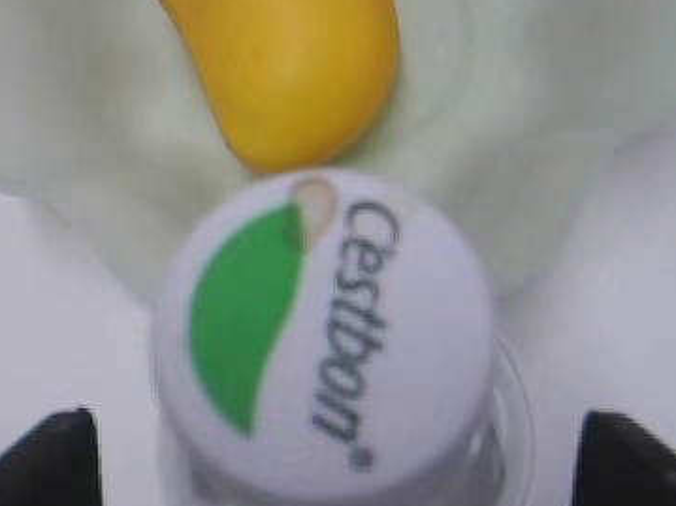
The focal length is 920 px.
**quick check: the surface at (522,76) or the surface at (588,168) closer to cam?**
surface at (588,168)

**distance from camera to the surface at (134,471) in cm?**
23.8

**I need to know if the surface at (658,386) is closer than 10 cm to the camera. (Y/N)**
N

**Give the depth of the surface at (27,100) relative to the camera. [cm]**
23.6

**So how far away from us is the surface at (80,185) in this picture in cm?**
22.5

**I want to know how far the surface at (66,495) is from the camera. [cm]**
10.6

